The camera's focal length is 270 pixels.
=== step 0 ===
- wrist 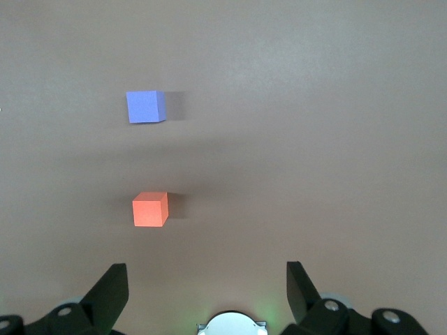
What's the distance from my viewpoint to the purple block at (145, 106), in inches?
20.7 inches
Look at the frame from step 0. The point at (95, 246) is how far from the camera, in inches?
27.0 inches
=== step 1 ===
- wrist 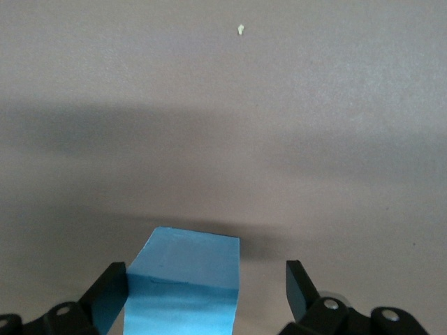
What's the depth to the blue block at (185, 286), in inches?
5.3 inches
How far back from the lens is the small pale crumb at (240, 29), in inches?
6.4 inches
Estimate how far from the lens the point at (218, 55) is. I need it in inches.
6.6 inches
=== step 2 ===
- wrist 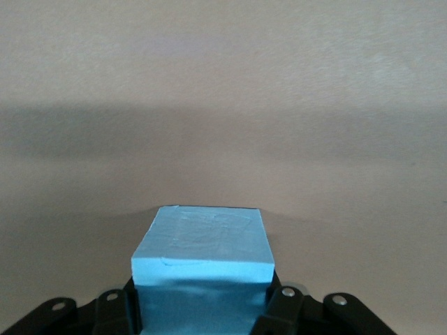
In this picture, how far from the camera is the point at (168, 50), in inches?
5.7 inches
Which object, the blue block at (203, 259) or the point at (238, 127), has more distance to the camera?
The point at (238, 127)
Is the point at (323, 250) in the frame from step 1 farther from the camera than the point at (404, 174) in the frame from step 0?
No
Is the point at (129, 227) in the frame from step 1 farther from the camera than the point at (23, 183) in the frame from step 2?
Yes
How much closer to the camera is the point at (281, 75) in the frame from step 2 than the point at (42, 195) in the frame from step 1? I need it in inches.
1.7 inches
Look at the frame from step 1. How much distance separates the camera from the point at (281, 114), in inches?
6.8 inches
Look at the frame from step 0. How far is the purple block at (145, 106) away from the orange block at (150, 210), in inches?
8.7 inches
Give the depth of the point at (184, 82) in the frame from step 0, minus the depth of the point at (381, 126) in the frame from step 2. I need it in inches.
16.4 inches
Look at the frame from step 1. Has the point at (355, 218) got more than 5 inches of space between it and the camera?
Yes
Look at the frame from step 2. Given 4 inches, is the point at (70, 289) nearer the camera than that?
No
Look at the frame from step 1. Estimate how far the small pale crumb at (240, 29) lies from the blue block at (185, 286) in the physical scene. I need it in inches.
5.9 inches
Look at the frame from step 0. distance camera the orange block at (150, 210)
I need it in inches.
23.0 inches
